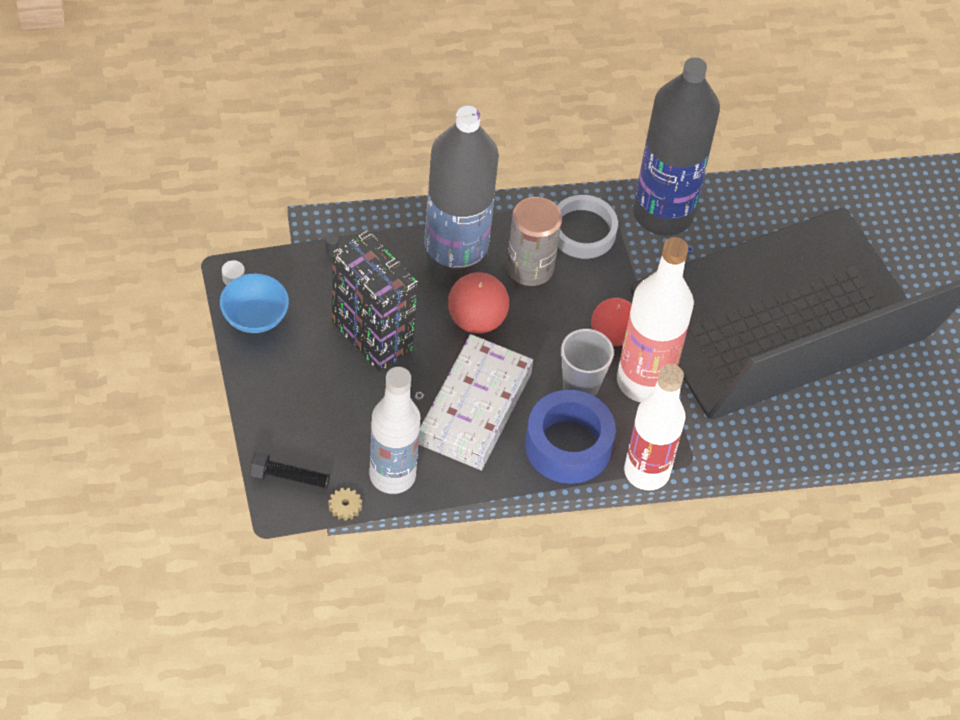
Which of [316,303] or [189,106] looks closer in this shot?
[316,303]

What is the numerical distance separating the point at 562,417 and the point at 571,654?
731 millimetres

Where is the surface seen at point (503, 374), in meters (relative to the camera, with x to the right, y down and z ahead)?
(0.031, 0.019, 2.921)

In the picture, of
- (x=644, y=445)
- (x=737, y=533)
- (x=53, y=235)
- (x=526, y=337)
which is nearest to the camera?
(x=644, y=445)

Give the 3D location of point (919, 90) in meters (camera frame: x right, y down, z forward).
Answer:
(0.836, -0.512, 4.226)

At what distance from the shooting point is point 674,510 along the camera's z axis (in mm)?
3692

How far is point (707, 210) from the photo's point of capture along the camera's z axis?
123.51 inches

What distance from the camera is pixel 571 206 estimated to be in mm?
3110

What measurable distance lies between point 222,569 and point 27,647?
33.0cm

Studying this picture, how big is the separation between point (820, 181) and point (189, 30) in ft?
4.903

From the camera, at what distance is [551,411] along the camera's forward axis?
2893 mm

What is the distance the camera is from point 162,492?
11.974 ft

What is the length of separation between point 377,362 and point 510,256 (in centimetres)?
24.1

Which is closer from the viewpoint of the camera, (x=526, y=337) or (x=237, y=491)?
(x=526, y=337)

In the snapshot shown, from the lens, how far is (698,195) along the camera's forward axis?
3.067m

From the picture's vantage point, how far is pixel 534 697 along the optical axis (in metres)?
3.493

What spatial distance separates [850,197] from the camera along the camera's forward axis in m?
3.166
